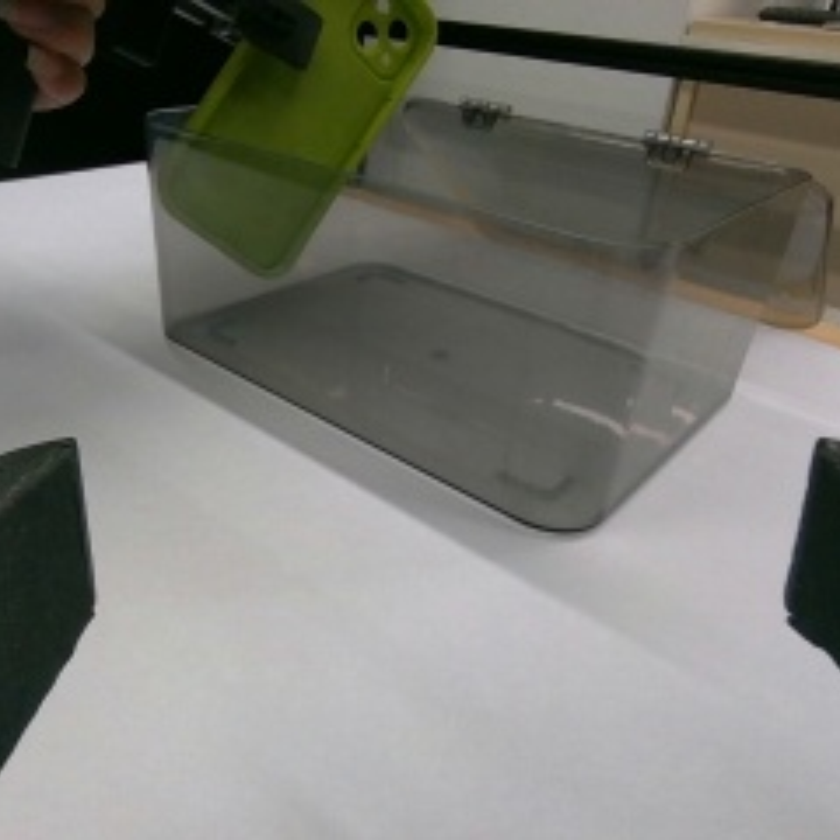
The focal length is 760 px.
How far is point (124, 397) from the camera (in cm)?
30.9
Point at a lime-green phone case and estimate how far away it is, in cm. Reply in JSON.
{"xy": [285, 124], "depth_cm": 34.6}
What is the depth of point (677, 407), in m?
0.268
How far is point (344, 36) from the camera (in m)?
0.342
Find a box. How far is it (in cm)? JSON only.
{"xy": [523, 288], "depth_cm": 22.1}
